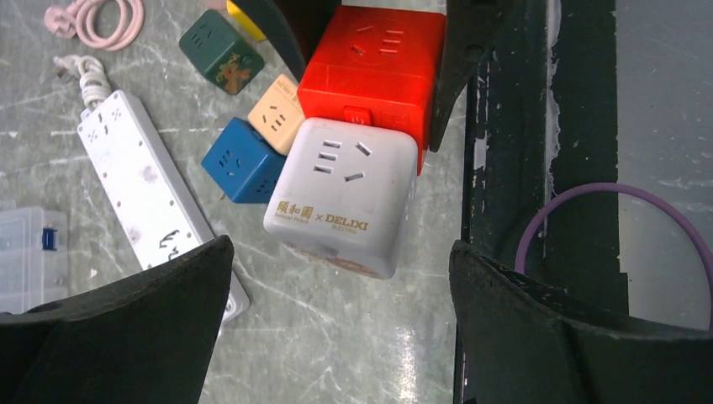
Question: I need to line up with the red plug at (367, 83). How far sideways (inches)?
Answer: 0.4 inches right

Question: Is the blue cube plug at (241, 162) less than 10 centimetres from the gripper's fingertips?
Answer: no

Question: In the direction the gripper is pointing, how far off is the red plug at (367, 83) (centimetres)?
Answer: 6.0 centimetres

